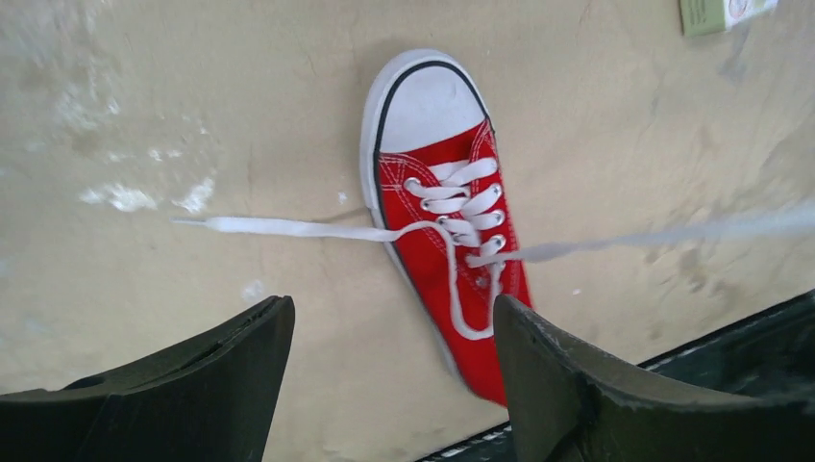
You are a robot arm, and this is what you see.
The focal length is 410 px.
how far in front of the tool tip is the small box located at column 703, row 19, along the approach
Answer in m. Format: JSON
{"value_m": 0.237}
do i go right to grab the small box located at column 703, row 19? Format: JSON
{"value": true}
